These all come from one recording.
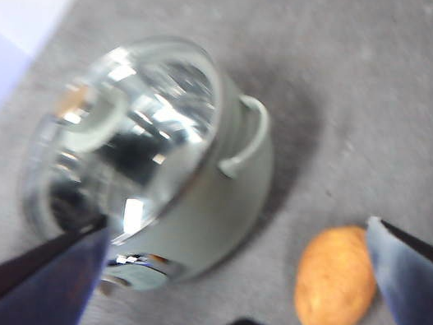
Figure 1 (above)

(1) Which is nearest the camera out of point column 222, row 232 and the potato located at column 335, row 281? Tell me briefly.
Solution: Pretty sure it's the potato located at column 335, row 281.
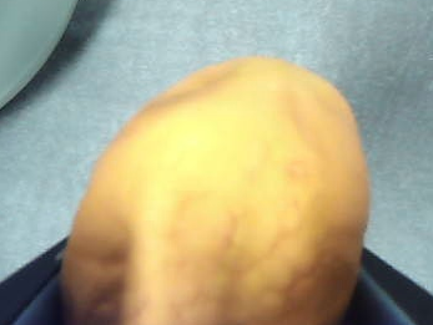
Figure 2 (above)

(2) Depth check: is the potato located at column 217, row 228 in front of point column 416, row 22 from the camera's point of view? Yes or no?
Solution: yes
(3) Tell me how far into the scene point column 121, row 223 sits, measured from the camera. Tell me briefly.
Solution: It's roughly 9.1cm from the lens.
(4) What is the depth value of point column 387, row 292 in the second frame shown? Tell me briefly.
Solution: Somewhere near 9.4cm.
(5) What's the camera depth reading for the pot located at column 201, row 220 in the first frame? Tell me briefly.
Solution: Roughly 31.8cm.
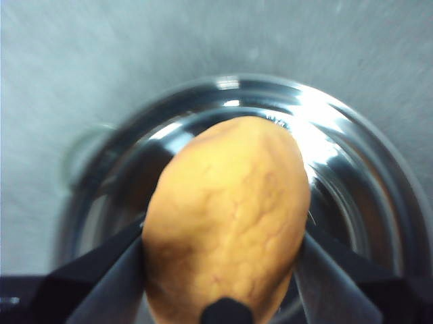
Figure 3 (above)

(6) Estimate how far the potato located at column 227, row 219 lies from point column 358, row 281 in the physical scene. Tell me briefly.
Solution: 3.5cm or so.
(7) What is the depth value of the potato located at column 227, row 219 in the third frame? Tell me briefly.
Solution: That's 8.5cm.
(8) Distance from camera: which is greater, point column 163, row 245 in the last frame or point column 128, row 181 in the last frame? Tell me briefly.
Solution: Point column 128, row 181 in the last frame is further.
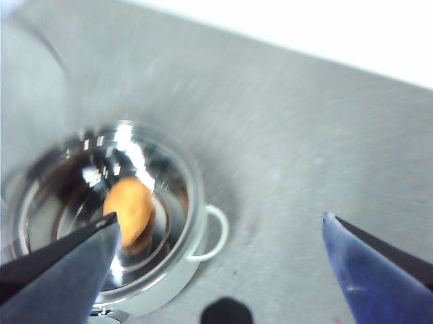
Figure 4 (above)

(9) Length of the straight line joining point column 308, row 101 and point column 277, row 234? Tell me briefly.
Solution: Best guess: 30.2cm.
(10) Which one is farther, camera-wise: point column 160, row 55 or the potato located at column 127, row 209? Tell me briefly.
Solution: That would be point column 160, row 55.
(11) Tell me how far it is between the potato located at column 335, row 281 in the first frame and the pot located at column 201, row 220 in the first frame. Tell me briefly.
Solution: Around 11.8cm.
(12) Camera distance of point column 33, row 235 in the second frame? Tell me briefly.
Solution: The camera is 31.7cm from point column 33, row 235 in the second frame.
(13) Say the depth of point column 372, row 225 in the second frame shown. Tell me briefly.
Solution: 29.3cm.
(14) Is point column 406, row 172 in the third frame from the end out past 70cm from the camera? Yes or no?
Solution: no
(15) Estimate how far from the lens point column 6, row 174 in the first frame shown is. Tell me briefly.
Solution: The camera is 69.8cm from point column 6, row 174 in the first frame shown.
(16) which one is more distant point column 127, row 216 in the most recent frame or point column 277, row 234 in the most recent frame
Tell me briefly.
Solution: Point column 277, row 234 in the most recent frame is more distant.
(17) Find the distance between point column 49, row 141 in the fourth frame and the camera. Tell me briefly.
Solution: Its depth is about 59.1cm.
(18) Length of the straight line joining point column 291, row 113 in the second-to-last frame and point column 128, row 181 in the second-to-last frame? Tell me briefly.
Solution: Best guess: 14.2cm.
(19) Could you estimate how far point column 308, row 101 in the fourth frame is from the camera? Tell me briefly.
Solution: Maybe 64.8cm.
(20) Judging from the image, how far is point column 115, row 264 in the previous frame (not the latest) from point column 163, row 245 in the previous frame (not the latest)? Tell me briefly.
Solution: It's about 1.6cm.
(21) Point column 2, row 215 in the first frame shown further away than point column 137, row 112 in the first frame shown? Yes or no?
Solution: yes
